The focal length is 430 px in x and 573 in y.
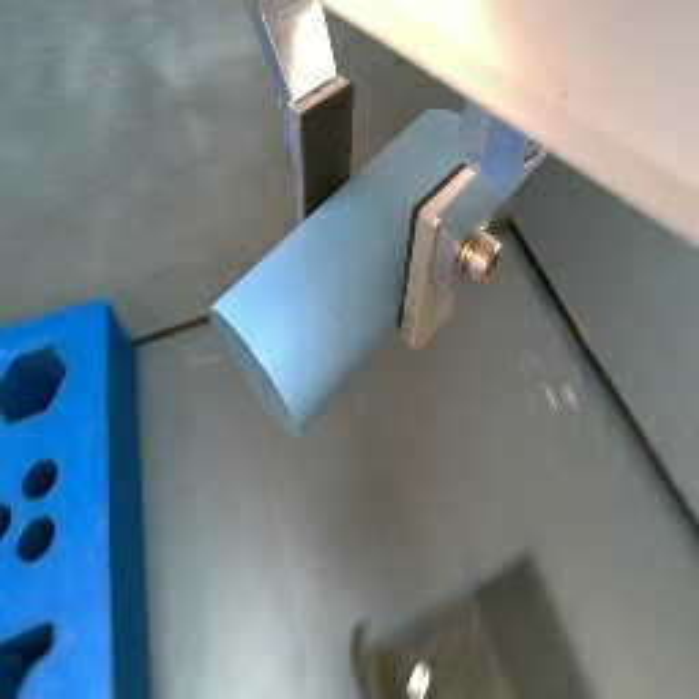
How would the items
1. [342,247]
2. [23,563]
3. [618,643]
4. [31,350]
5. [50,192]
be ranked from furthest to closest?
[50,192] > [31,350] > [618,643] > [23,563] > [342,247]

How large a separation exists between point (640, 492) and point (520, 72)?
0.296 meters

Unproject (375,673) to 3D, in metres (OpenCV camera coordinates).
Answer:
(0.015, 0.104, 0.183)

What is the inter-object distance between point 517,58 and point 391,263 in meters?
0.071

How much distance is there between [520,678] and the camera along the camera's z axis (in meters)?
0.225

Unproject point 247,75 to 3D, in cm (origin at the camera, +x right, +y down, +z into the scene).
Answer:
(-7.0, -15.5, 31.7)

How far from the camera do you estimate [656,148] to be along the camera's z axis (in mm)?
57

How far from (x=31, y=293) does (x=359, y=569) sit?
0.278 m

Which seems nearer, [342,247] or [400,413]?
[342,247]

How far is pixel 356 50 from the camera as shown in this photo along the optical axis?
1.080 feet

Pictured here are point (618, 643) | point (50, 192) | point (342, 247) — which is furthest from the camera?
point (50, 192)

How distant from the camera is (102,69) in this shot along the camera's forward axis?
29.8 cm

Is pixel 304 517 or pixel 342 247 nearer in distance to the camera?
pixel 342 247

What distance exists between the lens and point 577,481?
11.28 inches

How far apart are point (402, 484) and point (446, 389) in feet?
0.220

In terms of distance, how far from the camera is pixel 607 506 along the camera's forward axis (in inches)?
10.99

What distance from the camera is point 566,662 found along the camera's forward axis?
210 millimetres

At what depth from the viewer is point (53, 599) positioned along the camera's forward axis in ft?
0.692

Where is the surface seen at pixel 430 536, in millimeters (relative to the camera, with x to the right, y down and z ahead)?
(57, 88, 272)

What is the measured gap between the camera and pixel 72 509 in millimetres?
231

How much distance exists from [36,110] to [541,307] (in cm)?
39.4

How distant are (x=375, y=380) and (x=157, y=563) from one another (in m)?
0.173

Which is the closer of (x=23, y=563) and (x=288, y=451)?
(x=23, y=563)
